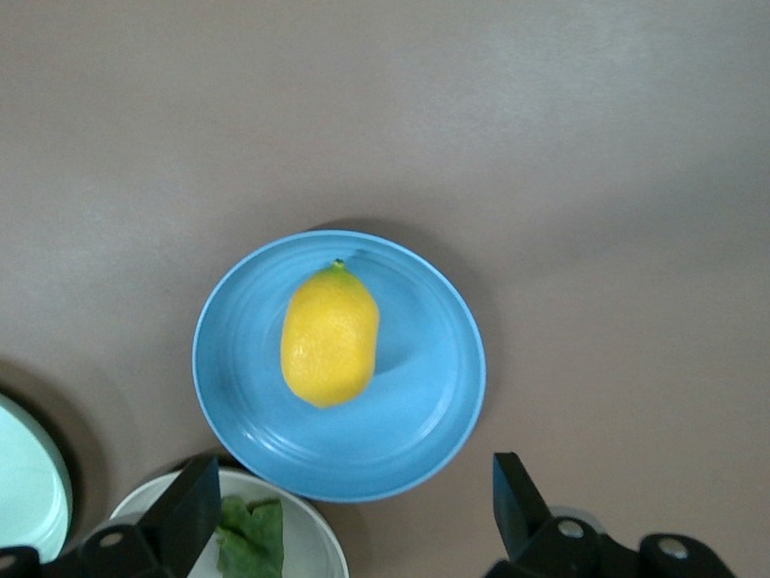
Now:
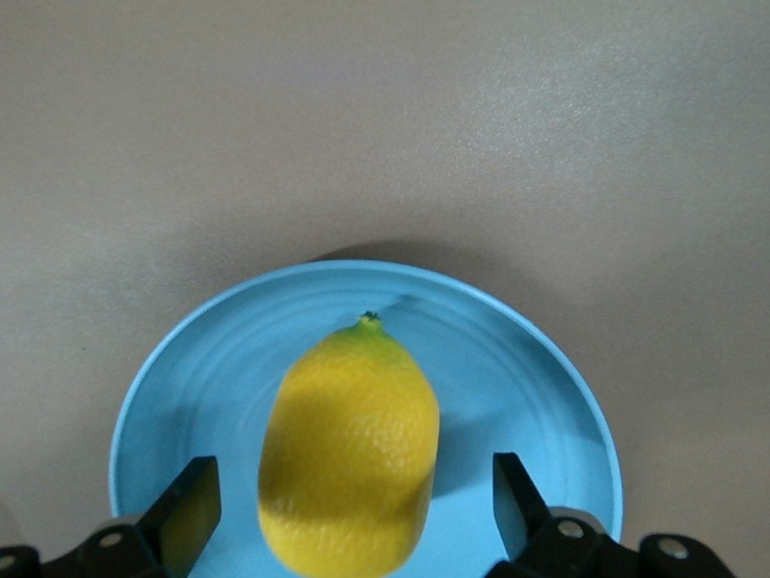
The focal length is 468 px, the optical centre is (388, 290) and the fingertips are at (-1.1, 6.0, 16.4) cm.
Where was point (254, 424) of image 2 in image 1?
[274, 331]
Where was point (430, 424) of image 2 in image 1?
[372, 315]
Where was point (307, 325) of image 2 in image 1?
[304, 269]
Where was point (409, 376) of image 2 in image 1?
[360, 291]
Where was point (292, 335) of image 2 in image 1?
[296, 275]
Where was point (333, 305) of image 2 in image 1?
[318, 257]
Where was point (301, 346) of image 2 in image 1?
[301, 281]
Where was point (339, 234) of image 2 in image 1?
[320, 215]
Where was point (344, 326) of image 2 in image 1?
[324, 268]
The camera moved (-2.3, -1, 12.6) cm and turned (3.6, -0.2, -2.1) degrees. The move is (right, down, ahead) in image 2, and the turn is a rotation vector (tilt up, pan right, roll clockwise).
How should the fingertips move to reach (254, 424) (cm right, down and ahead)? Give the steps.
Same point in image 1: (274, 331)
Lens distortion: small
Without the rotation = (274, 331) rotated by (-3.6, 0.2, 2.1) degrees = (273, 357)
Disparity in y = 357 - 424 = -67 px
Pixels from centre = 357 - 290 = 67 px
Depth = (focal length * move down - pixels from centre * move ahead) / disparity = (468 * (-1) - 67 * 12.6) / (-67) = (-468 - 844.2) / (-67) = -1312.2 / (-67) = 19.6 cm
Right of the camera = (x - centre x) * depth / focal length = (254 - 388) * 19.6 / 468 = -5.6 cm
Down from the camera = (y - centre y) * depth / focal length = (424 - 290) * 19.6 / 468 = 5.6 cm
Offset = (right, down, depth) - fingertips = (-5.6, 5.6, 19.6) - (-1.1, 6.0, 16.4) = (-4.5, -0.4, 3.2) cm
If I closed now, would that point be between the fingertips? no
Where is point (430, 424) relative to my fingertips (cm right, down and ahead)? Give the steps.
Same point in image 1: (372, 315)
Lens distortion: small
Without the rotation = (372, 315) rotated by (-3.6, 0.2, 2.1) degrees = (372, 344)
Disparity in y = 344 - 424 = -80 px
Pixels from centre = 344 - 290 = 54 px
Depth = (focal length * move down - pixels from centre * move ahead) / disparity = (468 * (-1) - 54 * 12.6) / (-80) = (-468 - 680.4) / (-80) = -1148.4 / (-80) = 14.4 cm
Right of the camera = (x - centre x) * depth / focal length = (430 - 388) * 14.4 / 468 = 1.3 cm
Down from the camera = (y - centre y) * depth / focal length = (424 - 290) * 14.4 / 468 = 4.1 cm
Offset = (right, down, depth) - fingertips = (1.3, 4.1, 14.4) - (-1.1, 6.0, 16.4) = (2.4, -1.9, -2.0) cm
If I closed now, would that point be between the fingertips? no
